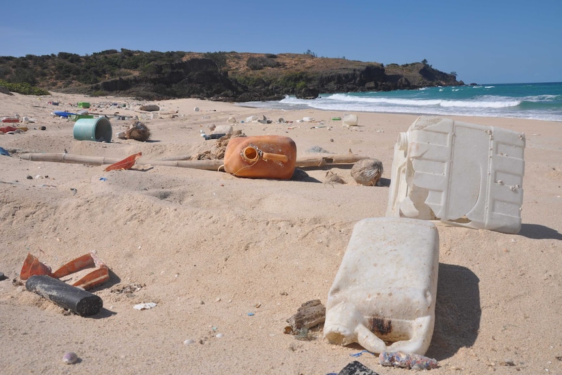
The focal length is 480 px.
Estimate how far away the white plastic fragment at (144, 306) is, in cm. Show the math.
Edge pixels: (133, 307), (156, 305)
Real size ≈ 15.9 cm
Apparent size = √((156 - 133)² + (307 - 305)²) = 23 px
Distance from the camera = focal length · real size / apparent size = 480 · 15.9 / 23 = 331.8 cm
